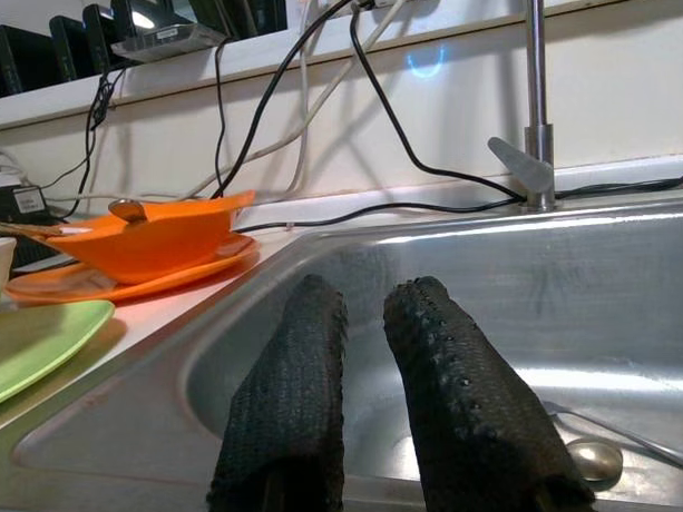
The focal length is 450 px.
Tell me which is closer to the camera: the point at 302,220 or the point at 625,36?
the point at 625,36

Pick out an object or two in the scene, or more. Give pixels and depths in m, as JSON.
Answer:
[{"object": "tap", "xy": [535, 104], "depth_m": 0.458}]

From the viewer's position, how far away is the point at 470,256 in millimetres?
474

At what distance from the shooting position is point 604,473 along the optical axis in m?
0.375

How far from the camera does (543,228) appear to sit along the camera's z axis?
1.487 ft

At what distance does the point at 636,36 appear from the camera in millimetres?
465

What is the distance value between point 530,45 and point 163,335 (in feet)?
1.392

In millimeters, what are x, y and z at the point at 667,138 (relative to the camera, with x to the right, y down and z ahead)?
(354, -128, 490)

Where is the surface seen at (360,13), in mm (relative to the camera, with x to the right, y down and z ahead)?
(21, -269, 500)

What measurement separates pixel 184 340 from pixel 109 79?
1.637ft

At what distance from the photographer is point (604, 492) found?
0.363 metres

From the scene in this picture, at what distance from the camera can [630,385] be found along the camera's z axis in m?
0.445

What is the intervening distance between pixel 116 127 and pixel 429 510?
0.727 m

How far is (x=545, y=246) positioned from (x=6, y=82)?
0.830 metres

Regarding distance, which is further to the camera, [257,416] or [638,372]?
[638,372]

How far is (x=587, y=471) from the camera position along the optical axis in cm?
37.9

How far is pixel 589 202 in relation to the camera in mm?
496

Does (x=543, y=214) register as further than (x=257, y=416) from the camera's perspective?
Yes
